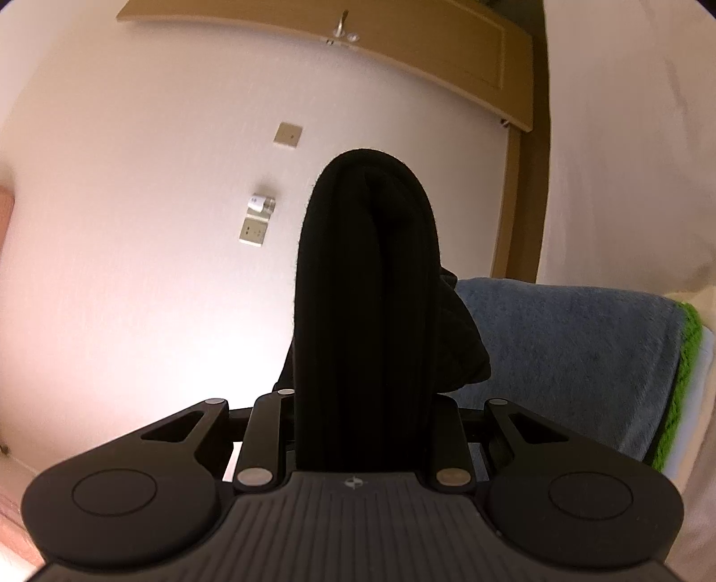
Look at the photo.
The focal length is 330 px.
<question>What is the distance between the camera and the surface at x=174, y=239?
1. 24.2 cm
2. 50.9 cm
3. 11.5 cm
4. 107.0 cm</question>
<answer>4</answer>
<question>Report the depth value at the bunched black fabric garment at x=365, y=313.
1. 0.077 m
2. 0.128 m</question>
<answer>1</answer>
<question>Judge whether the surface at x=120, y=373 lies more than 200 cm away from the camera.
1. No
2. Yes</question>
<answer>1</answer>
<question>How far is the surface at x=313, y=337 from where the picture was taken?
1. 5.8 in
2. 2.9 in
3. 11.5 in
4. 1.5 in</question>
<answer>2</answer>
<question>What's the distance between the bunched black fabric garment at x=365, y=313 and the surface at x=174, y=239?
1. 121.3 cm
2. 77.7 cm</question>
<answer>1</answer>
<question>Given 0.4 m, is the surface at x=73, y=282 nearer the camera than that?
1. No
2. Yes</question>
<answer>1</answer>
